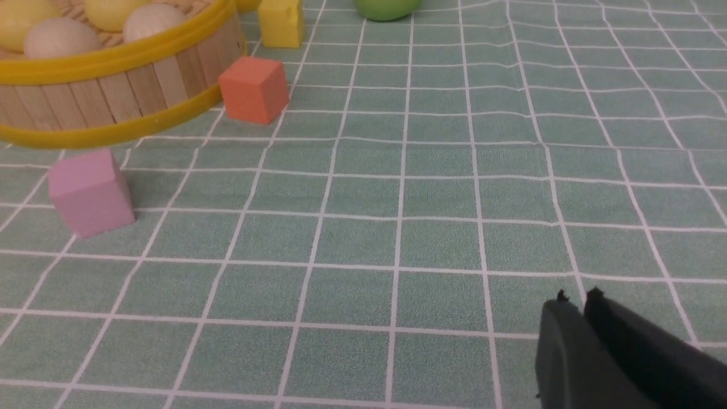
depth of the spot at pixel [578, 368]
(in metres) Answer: 0.086 m
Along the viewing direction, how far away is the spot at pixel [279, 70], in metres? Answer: 0.405 m
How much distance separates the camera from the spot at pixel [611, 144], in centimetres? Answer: 34.8 cm
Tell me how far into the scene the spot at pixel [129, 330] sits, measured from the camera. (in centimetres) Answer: 27.9 cm
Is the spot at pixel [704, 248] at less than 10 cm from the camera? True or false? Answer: false
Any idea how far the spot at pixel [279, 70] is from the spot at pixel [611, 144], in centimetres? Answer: 25.0 cm
